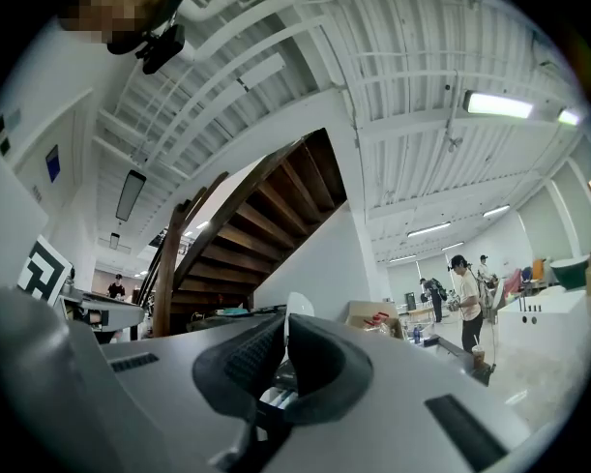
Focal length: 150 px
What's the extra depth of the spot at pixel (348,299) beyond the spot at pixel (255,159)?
Approx. 0.52 m.
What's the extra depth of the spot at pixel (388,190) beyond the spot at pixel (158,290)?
Approx. 1.00 m.
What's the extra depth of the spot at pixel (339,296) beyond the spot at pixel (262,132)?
Approx. 0.78 m.
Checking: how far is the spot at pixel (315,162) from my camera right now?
Approx. 1.48 m.
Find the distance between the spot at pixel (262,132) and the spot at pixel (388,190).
Approx. 2.05 m.
